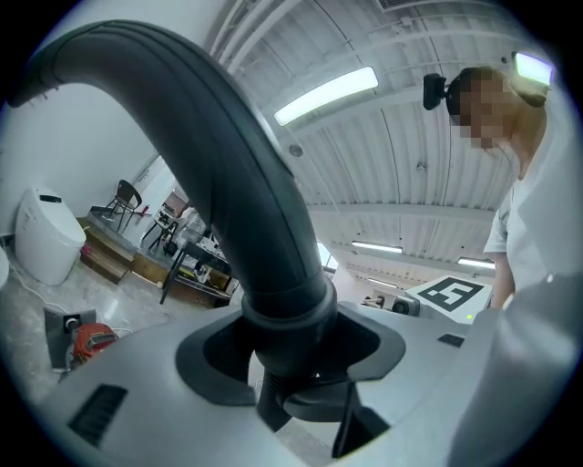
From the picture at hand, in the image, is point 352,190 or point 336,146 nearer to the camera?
point 336,146

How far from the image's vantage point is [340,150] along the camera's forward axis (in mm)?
1761

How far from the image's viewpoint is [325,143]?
1764 millimetres

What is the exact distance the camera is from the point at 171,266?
5.321 feet

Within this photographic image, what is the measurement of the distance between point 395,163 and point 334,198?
1398 mm

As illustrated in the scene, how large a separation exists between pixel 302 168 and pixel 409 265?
4.150 m

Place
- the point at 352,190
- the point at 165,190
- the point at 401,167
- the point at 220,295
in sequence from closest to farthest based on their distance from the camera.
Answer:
the point at 401,167 → the point at 220,295 → the point at 352,190 → the point at 165,190

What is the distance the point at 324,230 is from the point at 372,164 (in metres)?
2.659

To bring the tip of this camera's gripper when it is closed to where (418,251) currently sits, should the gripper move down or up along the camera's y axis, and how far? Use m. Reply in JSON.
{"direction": "down", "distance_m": 0.345}

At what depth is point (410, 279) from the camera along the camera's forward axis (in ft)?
13.415

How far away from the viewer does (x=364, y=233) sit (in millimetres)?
3328

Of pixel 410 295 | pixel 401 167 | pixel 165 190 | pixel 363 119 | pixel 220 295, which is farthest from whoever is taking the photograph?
pixel 165 190

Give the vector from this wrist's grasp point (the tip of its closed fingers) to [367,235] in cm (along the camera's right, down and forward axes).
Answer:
(199.7, -3.4, 321.3)

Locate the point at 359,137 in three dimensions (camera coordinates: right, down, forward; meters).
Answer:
(0.879, -1.251, 1.440)

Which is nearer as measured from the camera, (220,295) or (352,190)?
(220,295)

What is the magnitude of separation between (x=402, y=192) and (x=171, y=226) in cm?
391.7

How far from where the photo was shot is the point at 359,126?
51.77 inches

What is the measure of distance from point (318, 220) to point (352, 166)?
206.5 centimetres

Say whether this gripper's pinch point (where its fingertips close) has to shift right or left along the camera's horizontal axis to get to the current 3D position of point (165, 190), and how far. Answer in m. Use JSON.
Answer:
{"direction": "left", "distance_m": 5.119}

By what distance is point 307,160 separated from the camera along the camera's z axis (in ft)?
7.270

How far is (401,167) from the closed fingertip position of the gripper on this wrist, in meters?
2.239

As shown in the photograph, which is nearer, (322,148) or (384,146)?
(384,146)

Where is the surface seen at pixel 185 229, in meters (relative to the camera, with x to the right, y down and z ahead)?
(-2.215, -0.120, 2.504)

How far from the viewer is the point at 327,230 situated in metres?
4.120

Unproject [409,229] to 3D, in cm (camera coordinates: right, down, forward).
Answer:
(243.0, -11.6, 231.0)

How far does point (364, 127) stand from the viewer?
129.0 cm

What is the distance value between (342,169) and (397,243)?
238.0 cm
